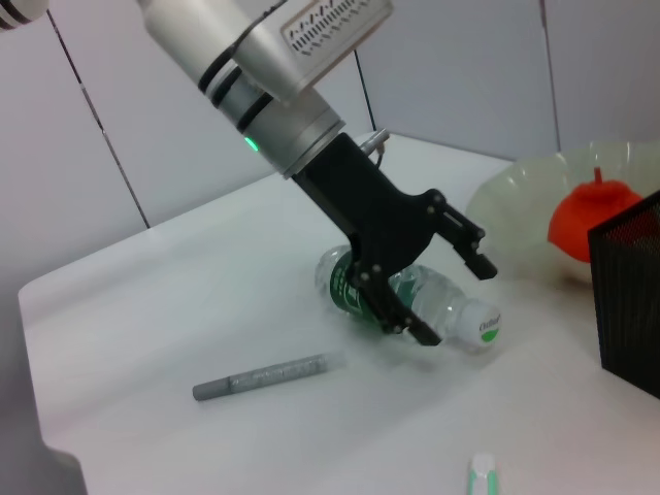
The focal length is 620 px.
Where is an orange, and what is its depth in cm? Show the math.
Pixel: (593, 211)
Edge pixels: (561, 248), (618, 180)
Apparent size = sqrt((618 - 561)^2 + (248 - 180)^2) = 89 px
Physical size: about 7.3 cm
Depth = focal length * physical size / apparent size = 620 * 7.3 / 89 = 50.9 cm
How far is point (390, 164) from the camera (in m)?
0.892
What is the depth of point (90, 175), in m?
0.872
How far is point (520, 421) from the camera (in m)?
0.412
